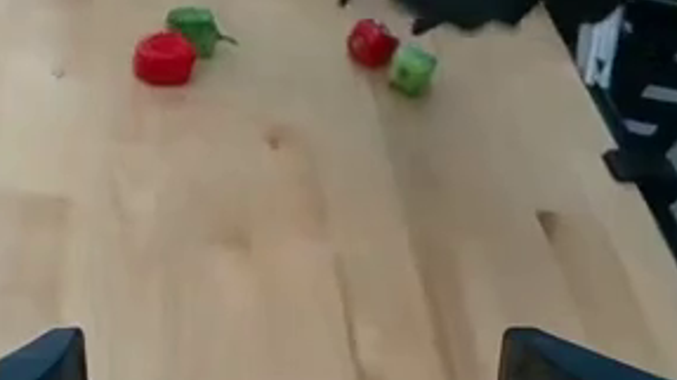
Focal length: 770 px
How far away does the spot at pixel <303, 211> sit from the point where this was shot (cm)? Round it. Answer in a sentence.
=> Along the camera's viewing axis, the spot at pixel <303, 211> is 43 cm out.
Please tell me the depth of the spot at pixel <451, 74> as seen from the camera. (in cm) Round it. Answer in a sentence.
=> Seen from the camera, the spot at pixel <451, 74> lies at a depth of 57 cm.
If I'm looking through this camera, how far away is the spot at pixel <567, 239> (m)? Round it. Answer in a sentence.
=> The spot at pixel <567, 239> sits 0.49 m from the camera.
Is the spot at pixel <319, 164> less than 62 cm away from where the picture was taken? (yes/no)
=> Yes
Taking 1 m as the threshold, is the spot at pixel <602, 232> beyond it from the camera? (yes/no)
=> No
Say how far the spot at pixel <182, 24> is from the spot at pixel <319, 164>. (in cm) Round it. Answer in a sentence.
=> The spot at pixel <182, 24> and the spot at pixel <319, 164> are 12 cm apart.
